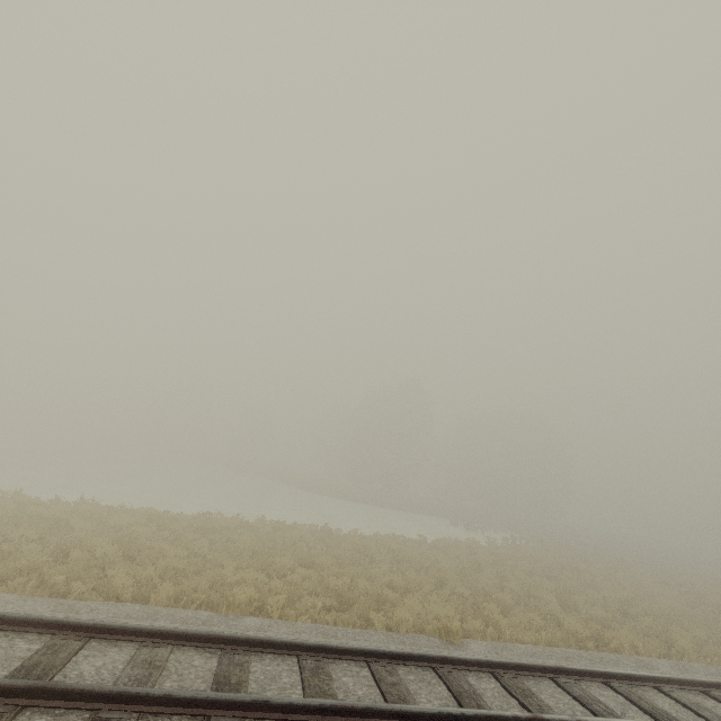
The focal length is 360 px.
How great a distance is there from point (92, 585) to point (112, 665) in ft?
14.0

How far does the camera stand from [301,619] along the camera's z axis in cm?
778

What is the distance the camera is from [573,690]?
6.56 metres

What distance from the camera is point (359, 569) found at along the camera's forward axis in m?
12.8

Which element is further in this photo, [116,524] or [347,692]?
[116,524]

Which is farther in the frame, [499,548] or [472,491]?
[472,491]

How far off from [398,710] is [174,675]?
10.3 ft

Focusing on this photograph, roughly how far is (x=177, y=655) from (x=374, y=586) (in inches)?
291

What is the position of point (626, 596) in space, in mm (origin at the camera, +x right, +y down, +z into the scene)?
(12437, 11017, 16828)

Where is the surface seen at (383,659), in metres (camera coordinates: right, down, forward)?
(0.41, 5.25, 6.32)

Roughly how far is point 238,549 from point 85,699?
9119 millimetres

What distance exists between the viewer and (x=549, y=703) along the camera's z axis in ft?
20.0

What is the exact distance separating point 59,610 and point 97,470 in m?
32.1

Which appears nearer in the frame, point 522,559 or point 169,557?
point 169,557

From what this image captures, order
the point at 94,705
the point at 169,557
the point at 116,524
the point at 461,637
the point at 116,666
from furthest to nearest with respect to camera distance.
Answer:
1. the point at 116,524
2. the point at 169,557
3. the point at 461,637
4. the point at 116,666
5. the point at 94,705

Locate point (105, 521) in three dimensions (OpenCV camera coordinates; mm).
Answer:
(-9196, 5786, 12992)

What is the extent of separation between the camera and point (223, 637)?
5.85 meters

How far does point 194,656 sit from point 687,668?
38.8 ft

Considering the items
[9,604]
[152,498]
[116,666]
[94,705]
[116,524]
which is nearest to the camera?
[94,705]

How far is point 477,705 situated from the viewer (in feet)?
18.2

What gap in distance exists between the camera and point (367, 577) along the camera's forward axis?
38.4 feet

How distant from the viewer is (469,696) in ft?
18.8
